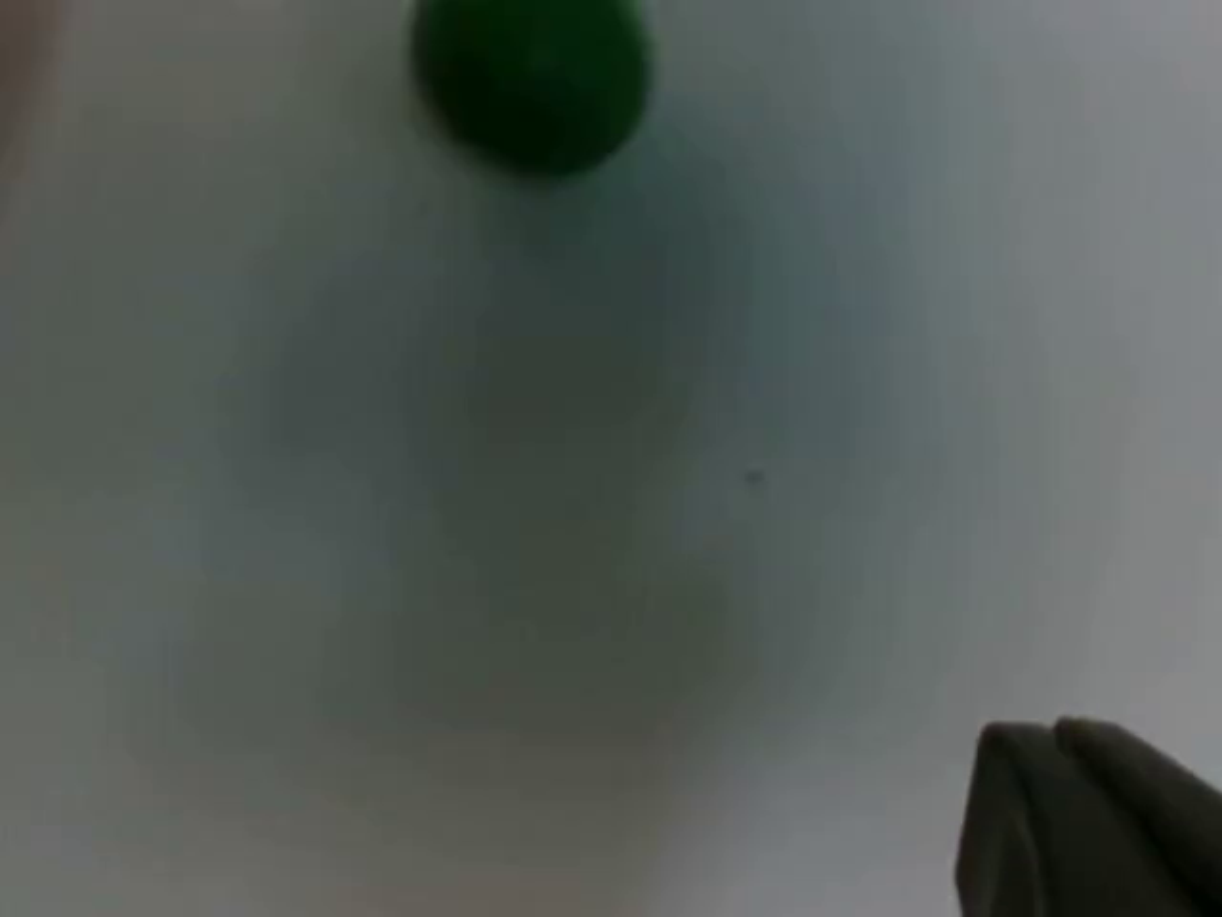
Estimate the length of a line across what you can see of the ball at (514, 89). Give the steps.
Physical size: about 4.4 cm
Opposite edges: (419, 89), (650, 89)
Apparent size = 650 - 419 = 231 px
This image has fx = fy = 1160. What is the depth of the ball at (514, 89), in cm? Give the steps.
Distance = focal length * physical size / apparent size = 1160 * 4.4 / 231 = 22.1 cm
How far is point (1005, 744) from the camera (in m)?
0.113
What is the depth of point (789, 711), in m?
0.233
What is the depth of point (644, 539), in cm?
23.4
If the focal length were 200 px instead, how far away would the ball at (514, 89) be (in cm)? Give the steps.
Distance = focal length * physical size / apparent size = 200 * 4.4 / 231 = 3.8 cm
